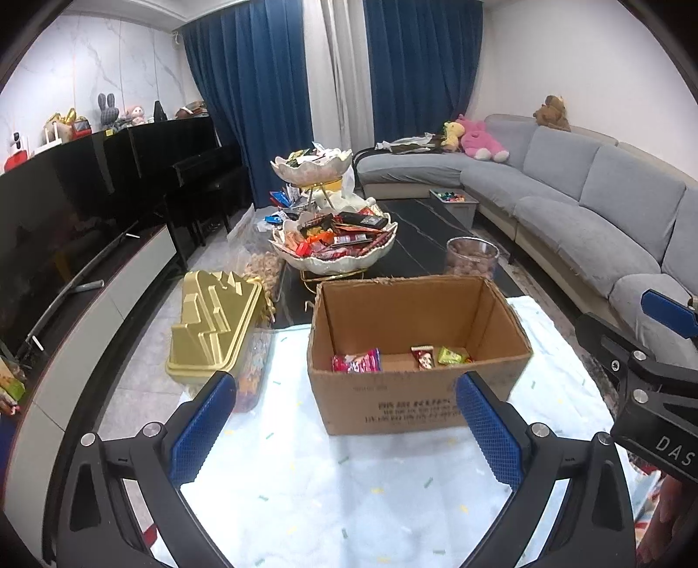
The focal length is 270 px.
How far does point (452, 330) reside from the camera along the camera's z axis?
15.53 inches

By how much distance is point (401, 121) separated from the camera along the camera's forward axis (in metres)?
2.186

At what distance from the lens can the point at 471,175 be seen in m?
1.536

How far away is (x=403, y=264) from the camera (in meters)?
0.658

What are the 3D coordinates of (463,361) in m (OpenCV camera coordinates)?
(0.188, 0.103, 0.394)

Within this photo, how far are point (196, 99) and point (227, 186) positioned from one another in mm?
1296

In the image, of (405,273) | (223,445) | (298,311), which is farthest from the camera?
(405,273)

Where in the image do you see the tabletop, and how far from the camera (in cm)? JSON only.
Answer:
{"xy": [349, 490], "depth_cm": 26.6}

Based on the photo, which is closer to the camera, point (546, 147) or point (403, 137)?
point (546, 147)

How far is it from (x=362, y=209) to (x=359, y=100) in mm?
2159

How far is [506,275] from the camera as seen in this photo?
59.1 cm

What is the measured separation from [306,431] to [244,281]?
0.852ft

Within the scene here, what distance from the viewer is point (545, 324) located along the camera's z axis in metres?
0.426

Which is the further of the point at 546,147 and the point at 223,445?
the point at 546,147

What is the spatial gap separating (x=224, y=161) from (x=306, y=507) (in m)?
2.404

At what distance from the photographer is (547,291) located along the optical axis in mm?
1095

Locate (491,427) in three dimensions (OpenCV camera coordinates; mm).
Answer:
(49, 44, 73)

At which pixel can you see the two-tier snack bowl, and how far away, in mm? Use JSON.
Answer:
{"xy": [333, 245], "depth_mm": 534}

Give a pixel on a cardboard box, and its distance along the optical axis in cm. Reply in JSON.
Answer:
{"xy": [419, 354], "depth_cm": 40.4}

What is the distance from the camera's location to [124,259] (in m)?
1.037
